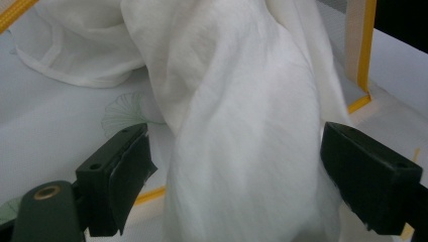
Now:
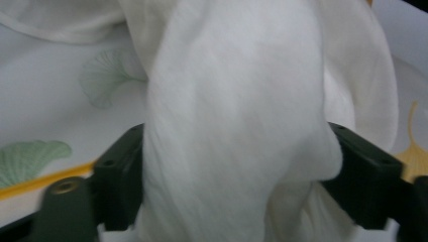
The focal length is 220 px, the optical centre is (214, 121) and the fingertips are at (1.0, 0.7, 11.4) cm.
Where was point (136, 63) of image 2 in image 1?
[154, 107]
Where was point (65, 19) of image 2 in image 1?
[90, 66]
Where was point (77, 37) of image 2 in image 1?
[100, 83]
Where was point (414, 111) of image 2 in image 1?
[417, 157]
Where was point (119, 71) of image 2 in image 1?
[137, 114]
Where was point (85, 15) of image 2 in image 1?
[109, 62]
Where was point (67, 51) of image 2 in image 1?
[90, 95]
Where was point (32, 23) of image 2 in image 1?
[61, 69]
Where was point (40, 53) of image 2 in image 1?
[67, 97]
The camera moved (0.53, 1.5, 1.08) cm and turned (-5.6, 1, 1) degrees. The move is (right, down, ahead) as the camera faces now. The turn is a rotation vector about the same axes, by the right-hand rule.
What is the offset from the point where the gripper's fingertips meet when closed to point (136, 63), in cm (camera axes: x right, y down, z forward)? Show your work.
In image 1: (154, 107)
Lens distortion: small
Without the rotation = (154, 107) rotated by (5.6, -1, -1) degrees = (149, 86)
Shift in y = 86 - 63 = 23 px
Pixels from centre = 86 - 121 = -35 px
Depth = (focal length × move down - pixels from centre × move ahead) / shift = (220 × 1.5 - (-35) × 1.08) / 23 = (330 - (-37.8)) / 23 = 367.8 / 23 = 16.0 cm
Right of the camera = (x - centre x) × depth / focal length = (136 - 214) × 16.0 / 220 = -5.7 cm
Down from the camera = (y - centre y) × depth / focal length = (63 - 121) × 16.0 / 220 = -4.2 cm
From the fingertips = (right, down, depth) - fingertips = (-5.7, -4.2, 16.0) - (1.0, 0.7, 11.4) = (-6.7, -4.9, 4.6) cm
Between the fingers? no
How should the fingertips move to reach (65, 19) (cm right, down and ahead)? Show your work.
In image 1: (90, 66)
Lens distortion: small
Without the rotation = (90, 66) rotated by (5.6, -1, -1) degrees = (80, 44)
Shift in y = 44 - 19 = 25 px
Pixels from centre = 44 - 121 = -77 px
Depth = (focal length × move down - pixels from centre × move ahead) / shift = (220 × 1.5 - (-77) × 1.08) / 25 = (330 - (-83.16)) / 25 = 413.16 / 25 = 16.5 cm
Right of the camera = (x - centre x) × depth / focal length = (65 - 214) × 16.5 / 220 = -11.2 cm
Down from the camera = (y - centre y) × depth / focal length = (19 - 121) × 16.5 / 220 = -7.7 cm
From the fingertips = (right, down, depth) - fingertips = (-11.2, -7.7, 16.5) - (1.0, 0.7, 11.4) = (-12.2, -8.4, 5.1) cm
Between the fingers? no
